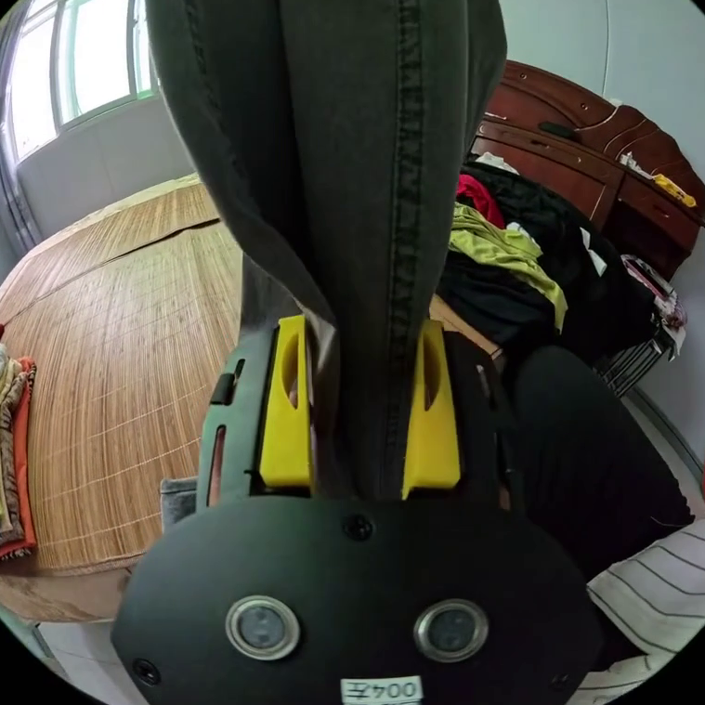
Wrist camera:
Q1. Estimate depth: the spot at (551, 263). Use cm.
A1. About 49.1 cm.

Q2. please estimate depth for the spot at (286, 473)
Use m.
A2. About 0.065 m.

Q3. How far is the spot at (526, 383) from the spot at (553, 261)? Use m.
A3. About 0.356 m.

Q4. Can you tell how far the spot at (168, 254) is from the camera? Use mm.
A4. About 587 mm.

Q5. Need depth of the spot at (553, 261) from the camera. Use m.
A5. About 0.492 m.

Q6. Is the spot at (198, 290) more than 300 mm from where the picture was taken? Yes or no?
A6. Yes.

